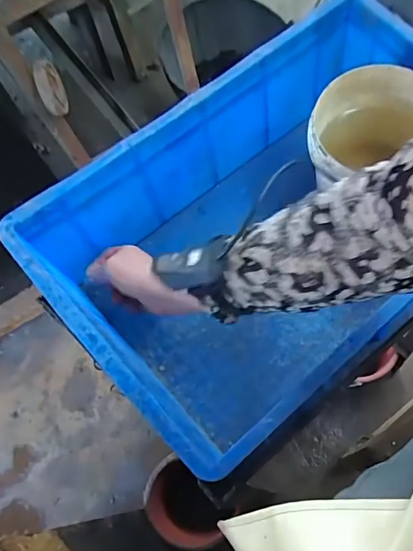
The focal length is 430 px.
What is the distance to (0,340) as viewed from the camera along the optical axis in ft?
4.39

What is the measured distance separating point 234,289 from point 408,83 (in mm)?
349

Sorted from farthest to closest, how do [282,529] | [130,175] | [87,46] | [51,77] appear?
[87,46]
[51,77]
[130,175]
[282,529]

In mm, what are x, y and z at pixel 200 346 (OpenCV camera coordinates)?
(-2, 98, 567)

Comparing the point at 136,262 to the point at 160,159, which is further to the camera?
the point at 160,159

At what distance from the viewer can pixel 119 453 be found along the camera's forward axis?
1108mm

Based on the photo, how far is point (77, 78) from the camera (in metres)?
1.40

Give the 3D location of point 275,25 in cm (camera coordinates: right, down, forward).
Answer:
(26.7, -82.1, 164.6)

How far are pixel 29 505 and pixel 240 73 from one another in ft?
3.60

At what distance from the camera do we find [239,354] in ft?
1.83

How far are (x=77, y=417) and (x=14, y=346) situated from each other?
0.955 feet

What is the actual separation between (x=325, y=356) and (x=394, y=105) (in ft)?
1.07

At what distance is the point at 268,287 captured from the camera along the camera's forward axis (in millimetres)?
373

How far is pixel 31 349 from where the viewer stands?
1324 millimetres

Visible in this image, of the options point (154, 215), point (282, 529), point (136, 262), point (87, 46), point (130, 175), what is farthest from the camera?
point (87, 46)

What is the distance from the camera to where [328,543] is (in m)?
0.28

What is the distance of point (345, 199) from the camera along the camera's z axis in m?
0.30

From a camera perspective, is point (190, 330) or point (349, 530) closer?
point (349, 530)

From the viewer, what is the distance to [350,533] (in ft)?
0.90

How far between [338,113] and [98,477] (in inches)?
40.54

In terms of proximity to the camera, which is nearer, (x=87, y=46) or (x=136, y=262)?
(x=136, y=262)

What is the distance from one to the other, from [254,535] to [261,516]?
0.057 ft

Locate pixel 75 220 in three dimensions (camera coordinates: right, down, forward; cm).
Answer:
(-13.9, -5.3, 55.4)
